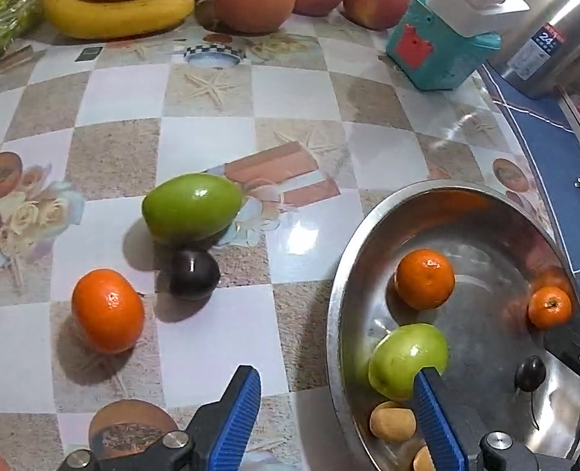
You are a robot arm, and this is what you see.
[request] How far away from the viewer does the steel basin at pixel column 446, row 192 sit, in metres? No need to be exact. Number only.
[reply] 0.22
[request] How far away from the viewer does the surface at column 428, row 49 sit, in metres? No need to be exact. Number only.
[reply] 0.27
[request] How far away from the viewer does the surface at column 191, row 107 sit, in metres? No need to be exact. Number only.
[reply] 0.23
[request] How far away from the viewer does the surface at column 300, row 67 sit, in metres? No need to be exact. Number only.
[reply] 0.28
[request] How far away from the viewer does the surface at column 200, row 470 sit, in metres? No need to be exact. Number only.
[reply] 0.06
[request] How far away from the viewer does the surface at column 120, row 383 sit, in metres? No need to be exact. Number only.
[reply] 0.15
